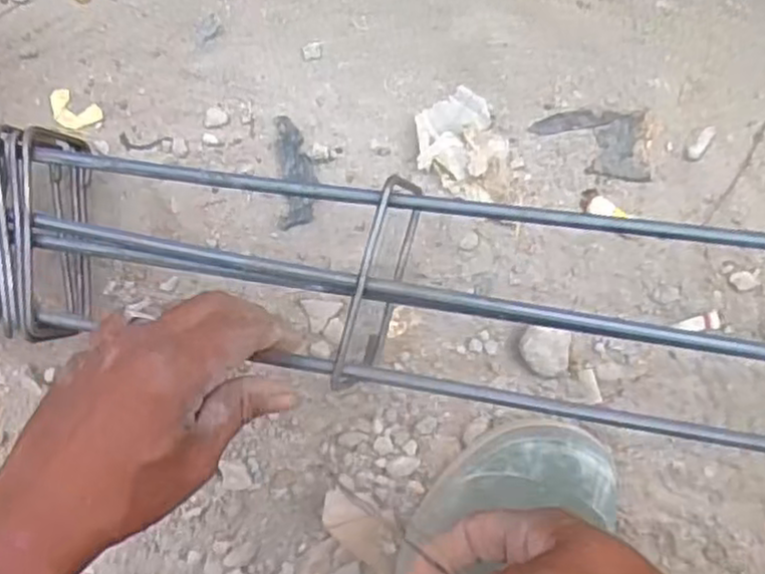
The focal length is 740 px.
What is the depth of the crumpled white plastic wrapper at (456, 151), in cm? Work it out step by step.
Edge pixels: (463, 85), (463, 198)
Physical size: about 7.0 cm
Size in the image = 198 - 85 = 113 px
Depth = focal length * physical size / size in the image = 740 * 7.0 / 113 = 45.8 cm
